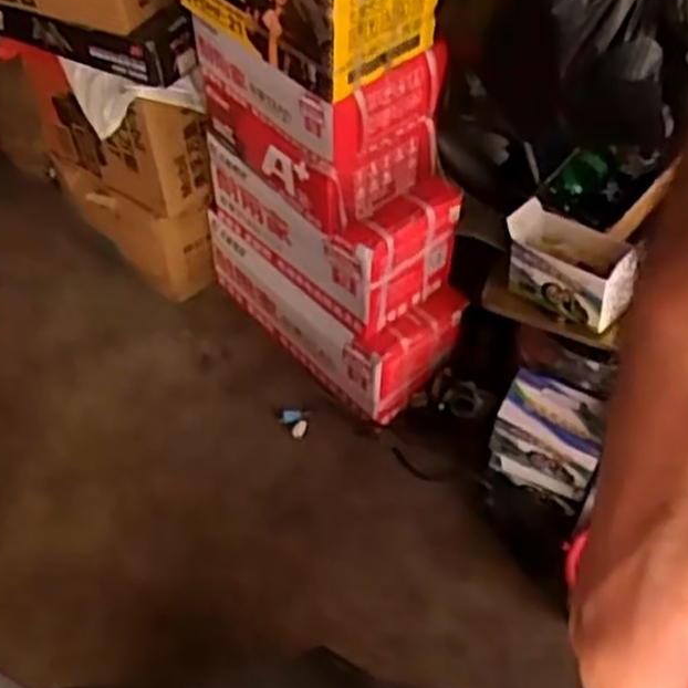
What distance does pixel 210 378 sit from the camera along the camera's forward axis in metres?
1.722

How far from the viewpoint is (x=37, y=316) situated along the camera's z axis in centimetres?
175.2

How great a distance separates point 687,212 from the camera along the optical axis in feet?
0.785

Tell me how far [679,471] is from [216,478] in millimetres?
1372

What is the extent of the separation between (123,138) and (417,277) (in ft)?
1.920

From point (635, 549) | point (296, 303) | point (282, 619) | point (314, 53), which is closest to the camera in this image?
point (635, 549)

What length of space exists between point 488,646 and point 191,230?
3.111ft

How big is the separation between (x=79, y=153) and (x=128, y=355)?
42.3 centimetres

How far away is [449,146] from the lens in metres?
1.510

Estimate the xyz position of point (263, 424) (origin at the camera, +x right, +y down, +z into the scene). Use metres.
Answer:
(-0.148, 0.148, 1.608)

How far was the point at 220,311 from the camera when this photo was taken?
182.2cm

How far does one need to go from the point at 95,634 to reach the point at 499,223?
98.9 cm

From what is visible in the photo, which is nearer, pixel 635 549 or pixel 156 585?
pixel 635 549

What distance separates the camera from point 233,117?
4.577ft

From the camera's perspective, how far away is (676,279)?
230mm

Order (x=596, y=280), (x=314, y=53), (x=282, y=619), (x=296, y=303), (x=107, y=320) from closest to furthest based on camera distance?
1. (x=314, y=53)
2. (x=596, y=280)
3. (x=282, y=619)
4. (x=296, y=303)
5. (x=107, y=320)

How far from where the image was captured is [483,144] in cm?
160.4

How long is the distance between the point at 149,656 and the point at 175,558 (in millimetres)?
155

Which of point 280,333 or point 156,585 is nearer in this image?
point 156,585

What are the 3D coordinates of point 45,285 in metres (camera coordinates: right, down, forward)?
(-0.615, -0.120, 1.776)

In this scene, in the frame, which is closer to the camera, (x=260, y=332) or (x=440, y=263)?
(x=440, y=263)

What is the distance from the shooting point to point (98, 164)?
1711 millimetres

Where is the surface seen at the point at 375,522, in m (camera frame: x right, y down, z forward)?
(0.052, 0.297, 1.456)
